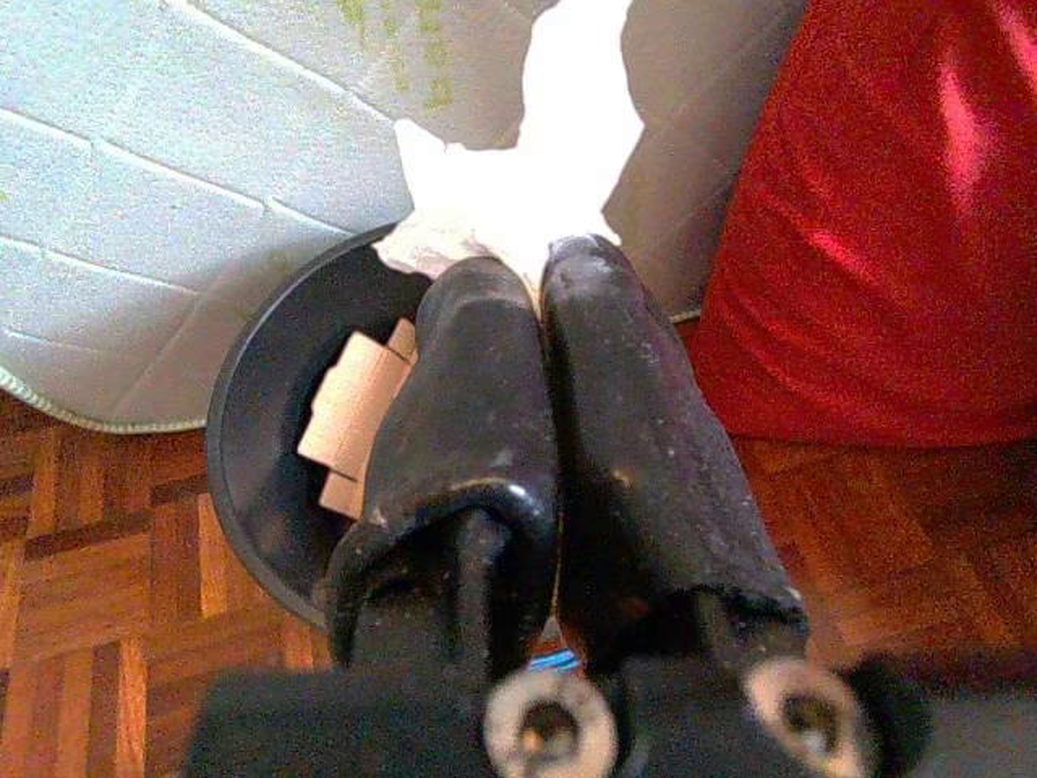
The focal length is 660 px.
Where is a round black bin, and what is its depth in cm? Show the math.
Location: (282, 535)
Edge pixels: (249, 569), (350, 241)
Size in pixels = sqrt((350 - 249)^2 + (569 - 241)^2) = 343 px
Actual size ≈ 21.1 cm
Depth = focal length * actual size / size in pixels = 660 * 21.1 / 343 = 40.6 cm
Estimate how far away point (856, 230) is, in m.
0.41
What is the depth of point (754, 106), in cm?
47.3
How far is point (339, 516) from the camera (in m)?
0.49
